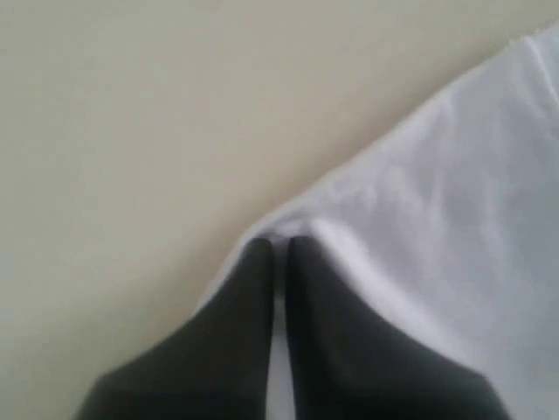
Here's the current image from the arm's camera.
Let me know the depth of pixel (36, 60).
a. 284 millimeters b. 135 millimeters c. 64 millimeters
b. 135 millimeters
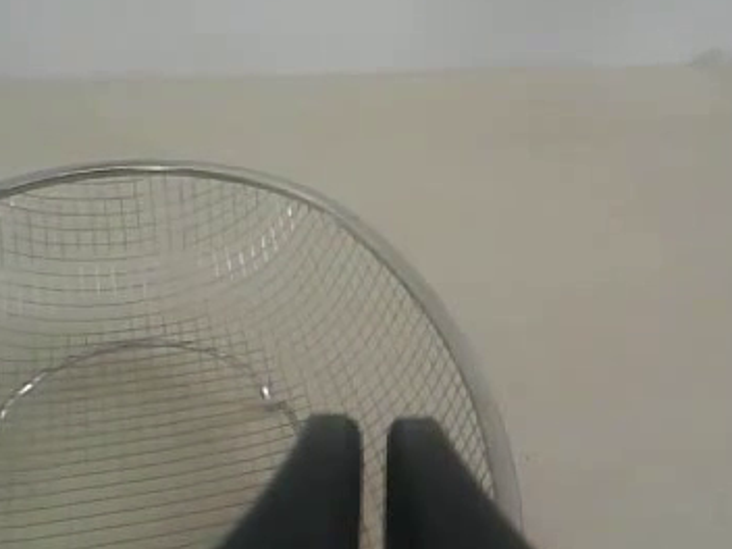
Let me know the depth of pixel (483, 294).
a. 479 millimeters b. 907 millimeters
a. 479 millimeters
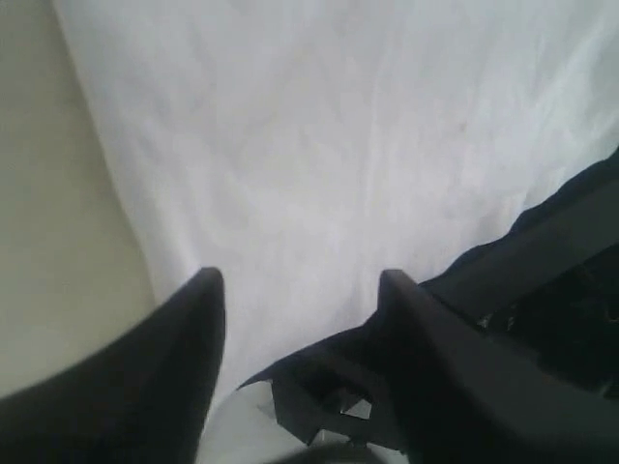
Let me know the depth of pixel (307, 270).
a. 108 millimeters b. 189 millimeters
b. 189 millimeters
